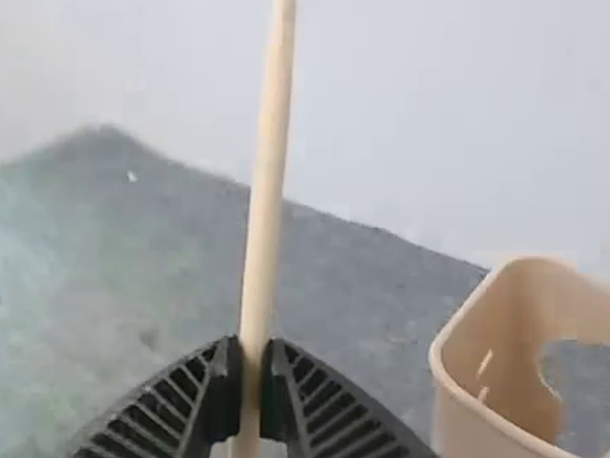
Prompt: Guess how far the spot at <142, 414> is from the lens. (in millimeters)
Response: 100 mm

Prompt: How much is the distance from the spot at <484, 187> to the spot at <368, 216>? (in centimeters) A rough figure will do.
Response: 12 cm

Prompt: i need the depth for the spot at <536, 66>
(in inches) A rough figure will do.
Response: 17 in

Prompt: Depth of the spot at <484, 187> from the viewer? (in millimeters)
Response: 497 mm

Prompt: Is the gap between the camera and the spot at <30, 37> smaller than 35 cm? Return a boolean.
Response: False

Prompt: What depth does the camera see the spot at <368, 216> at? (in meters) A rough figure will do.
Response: 0.58 m

